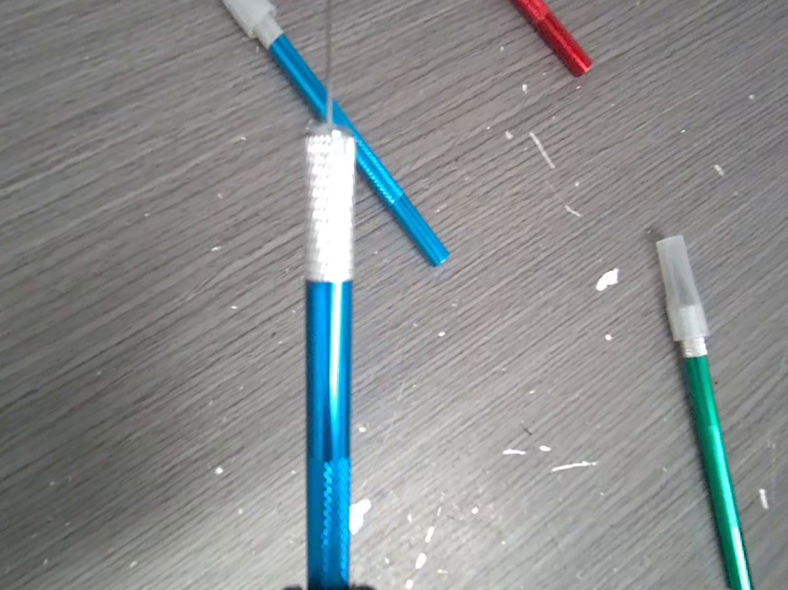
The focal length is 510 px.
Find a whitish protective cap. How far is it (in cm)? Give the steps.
Position in the image: (684, 305)
Edges: (664, 239), (692, 338)
Size in the image = √((692 − 664)² + (338 − 239)²) = 103 px
Actual size ≈ 4.0 cm
Distance = focal length × actual size / size in the image = 510 × 4.0 / 103 = 19.8 cm
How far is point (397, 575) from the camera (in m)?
0.176
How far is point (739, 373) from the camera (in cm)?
22.3
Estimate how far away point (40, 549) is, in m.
0.149
